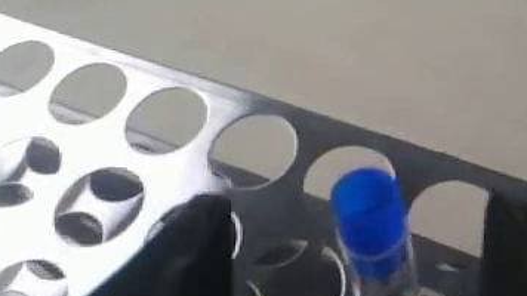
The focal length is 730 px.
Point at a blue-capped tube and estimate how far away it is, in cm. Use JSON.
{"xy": [369, 207], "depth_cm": 12.0}
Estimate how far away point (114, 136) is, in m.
0.181
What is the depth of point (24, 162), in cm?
18.5
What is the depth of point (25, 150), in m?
0.186
